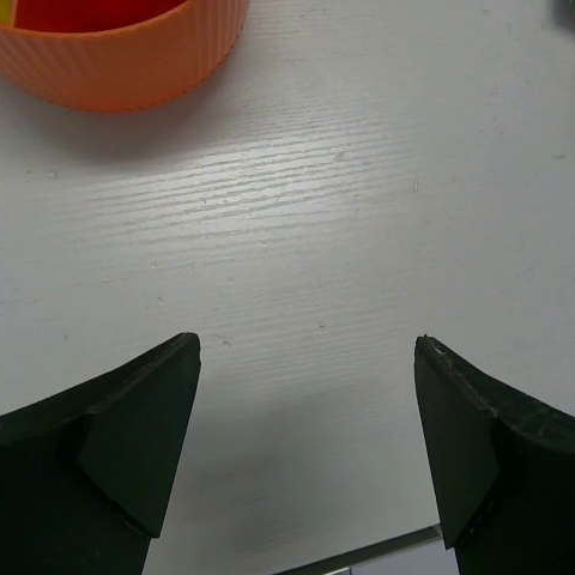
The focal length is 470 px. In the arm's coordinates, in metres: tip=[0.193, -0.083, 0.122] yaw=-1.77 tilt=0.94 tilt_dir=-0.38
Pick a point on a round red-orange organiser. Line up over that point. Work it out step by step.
Round red-orange organiser: pixel (103, 67)
Going straight down, the gripper lands at: (263, 327)
Offset right in the picture: about -0.070 m
Offset up in the picture: about 0.102 m
Picture right, in the arm's axes = (cos(yaw), sin(yaw)) = (cos(-1.77), sin(-1.77)) = (-0.198, -0.980)
Picture up, in the arm's axes = (-sin(yaw), cos(yaw)) = (0.980, -0.198)
Move = offset right * picture right + offset up * picture up = -0.070 * (-0.198, -0.980) + 0.102 * (0.980, -0.198) = (0.114, 0.048) m
New position = tip + move = (0.193, -0.083) + (0.114, 0.048) = (0.307, -0.035) m
Distance to move = sqrt(0.114^2 + 0.048^2) = 0.124 m
Lined up to begin with (within 0.02 m)? 0.124 >= 0.02, so no
